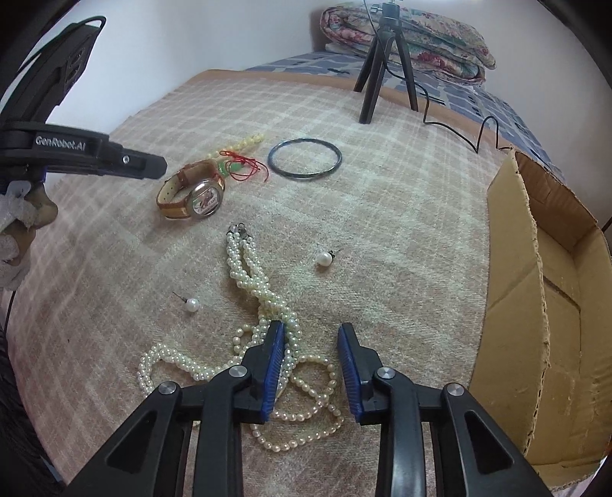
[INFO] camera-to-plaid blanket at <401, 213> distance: 6.7 inches
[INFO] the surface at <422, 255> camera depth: 5.9 inches
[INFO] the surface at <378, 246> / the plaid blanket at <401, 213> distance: 1.6 inches
